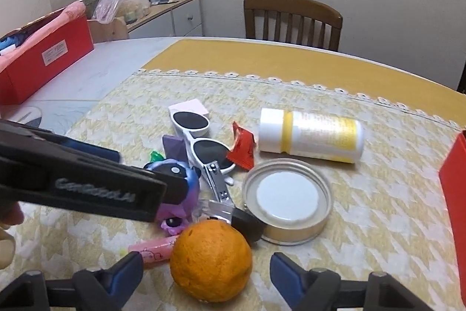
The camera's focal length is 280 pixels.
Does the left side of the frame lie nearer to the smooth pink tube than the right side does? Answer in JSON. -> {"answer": "yes"}
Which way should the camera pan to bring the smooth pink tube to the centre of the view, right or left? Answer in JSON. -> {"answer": "left"}
